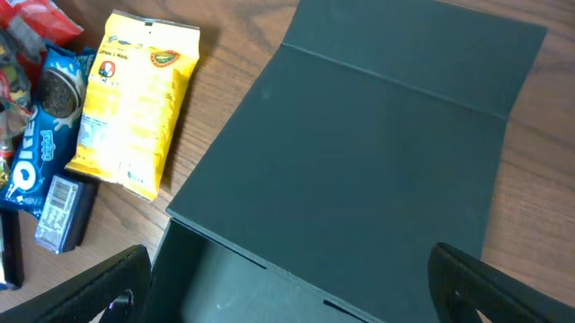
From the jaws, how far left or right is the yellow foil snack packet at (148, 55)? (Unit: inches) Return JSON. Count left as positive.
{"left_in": 5.2}
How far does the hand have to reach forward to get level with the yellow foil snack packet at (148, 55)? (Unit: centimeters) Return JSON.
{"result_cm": 22.3}
